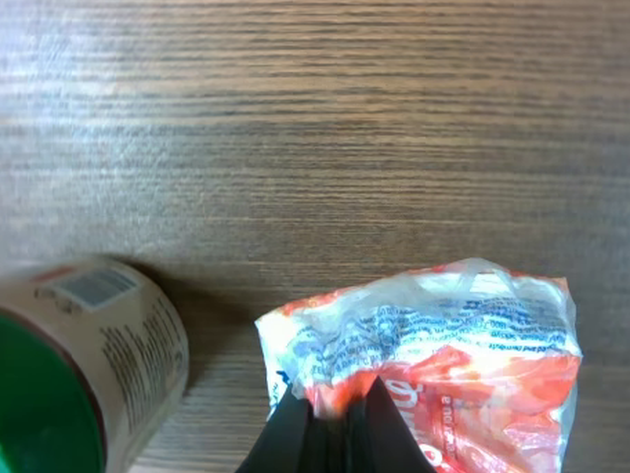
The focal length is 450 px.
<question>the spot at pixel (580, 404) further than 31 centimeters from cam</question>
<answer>No.</answer>
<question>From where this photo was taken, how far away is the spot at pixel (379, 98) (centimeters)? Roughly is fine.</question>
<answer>I'd estimate 15 centimeters.</answer>
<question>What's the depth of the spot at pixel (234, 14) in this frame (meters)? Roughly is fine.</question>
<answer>Its depth is about 0.15 meters.</answer>
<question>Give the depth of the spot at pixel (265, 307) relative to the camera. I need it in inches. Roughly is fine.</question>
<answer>The depth is 6 inches.</answer>
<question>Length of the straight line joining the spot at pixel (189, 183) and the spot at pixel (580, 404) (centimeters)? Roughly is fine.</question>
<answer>The distance is about 16 centimeters.</answer>
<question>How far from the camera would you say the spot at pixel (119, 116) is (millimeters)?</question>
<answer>I'd say 154 millimeters.</answer>
